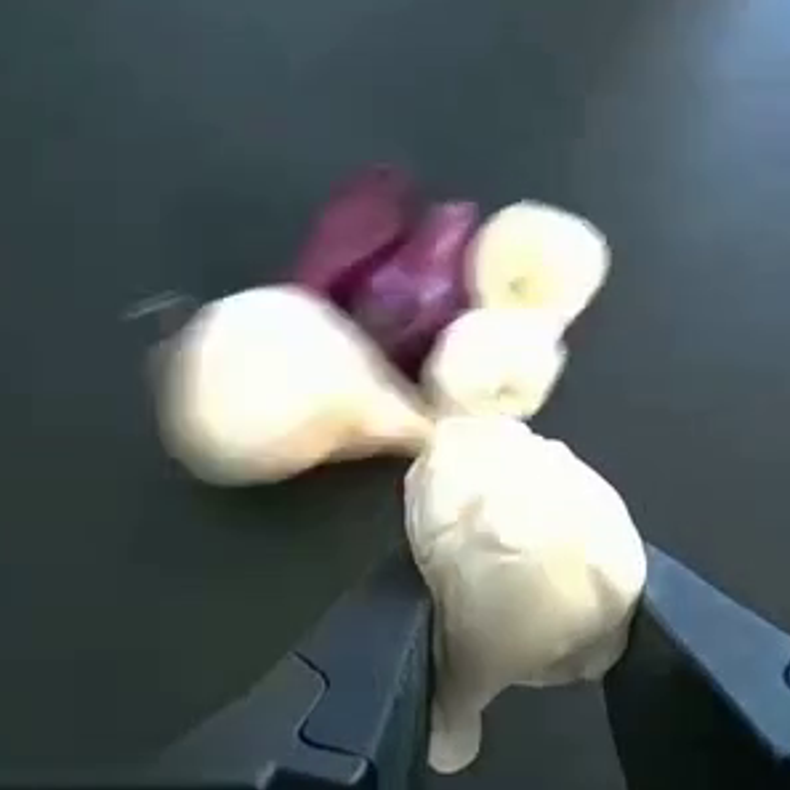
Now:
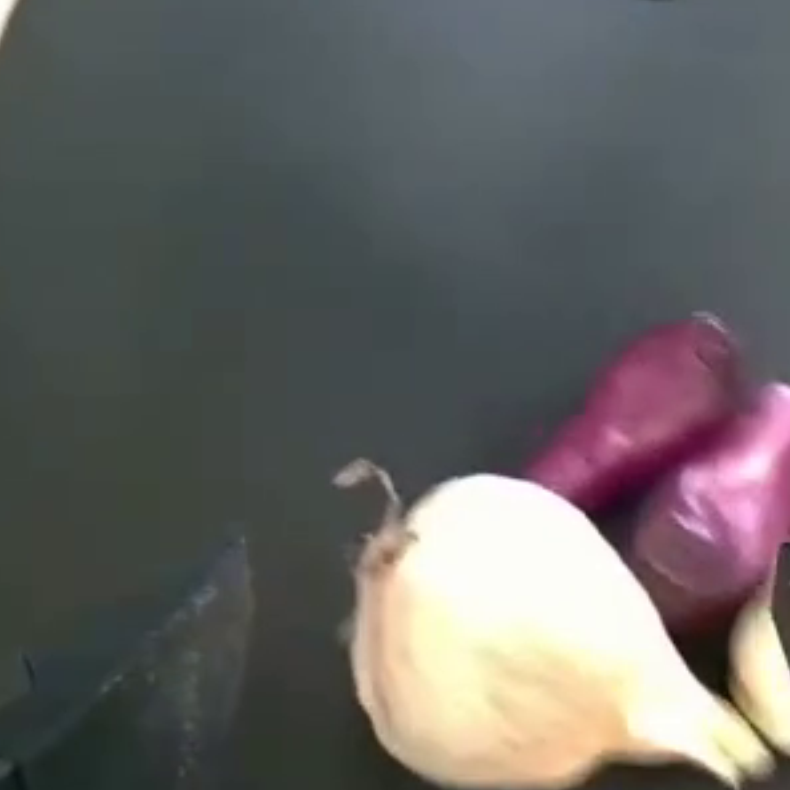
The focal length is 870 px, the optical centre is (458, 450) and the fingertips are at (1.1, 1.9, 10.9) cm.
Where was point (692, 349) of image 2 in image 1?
[381, 184]
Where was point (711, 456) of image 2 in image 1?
[403, 251]
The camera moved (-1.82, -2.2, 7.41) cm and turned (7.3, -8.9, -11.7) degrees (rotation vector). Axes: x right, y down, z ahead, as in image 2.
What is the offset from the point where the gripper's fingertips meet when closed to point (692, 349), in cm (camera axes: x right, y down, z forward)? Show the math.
Same point in image 1: (381, 184)
Lens distortion: small
With the camera's turn undone = (381, 184) rotated by (-7.3, 8.9, 11.7) degrees = (559, 304)
Disparity in x = 559 − 692 = -133 px
Pixels from centre = 559 − 458 = 101 px
Depth = (focal length × move right − pixels from centre × move ahead) / disparity = (870 × (-1.82) − 101 × 7.41) / (-133) = (-1583.4 − 748.41) / (-133) = -2331.81 / (-133) = 17.5 cm
Right of the camera = (x − centre x) × depth / focal length = (692 − 458) × 17.5 / 870 = 4.7 cm
Down from the camera = (y − centre y) × depth / focal length = (349 − 450) × 17.5 / 870 = -2.0 cm
From the fingertips = (right, down, depth) − fingertips = (4.7, -2.0, 17.5) − (1.1, 1.9, 10.9) = (3.6, -3.9, 6.6) cm
Between the fingers? no
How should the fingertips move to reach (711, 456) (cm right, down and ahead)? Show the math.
Same point in image 1: (403, 251)
Lens distortion: small
With the camera's turn undone = (403, 251) rotated by (-7.3, 8.9, 11.7) degrees = (567, 370)
Disparity in x = 567 − 711 = -144 px
Pixels from centre = 567 − 458 = 109 px
Depth = (focal length × move right − pixels from centre × move ahead) / disparity = (870 × (-1.82) − 109 × 7.41) / (-144) = (-1583.4 − 807.69) / (-144) = -2391.09 / (-144) = 16.6 cm
Right of the camera = (x − centre x) × depth / focal length = (711 − 458) × 16.6 / 870 = 4.8 cm
Down from the camera = (y − centre y) × depth / focal length = (456 − 450) × 16.6 / 870 = 0.1 cm
From the fingertips = (right, down, depth) − fingertips = (4.8, 0.1, 16.6) − (1.1, 1.9, 10.9) = (3.7, -1.8, 5.7) cm
Between the fingers? no
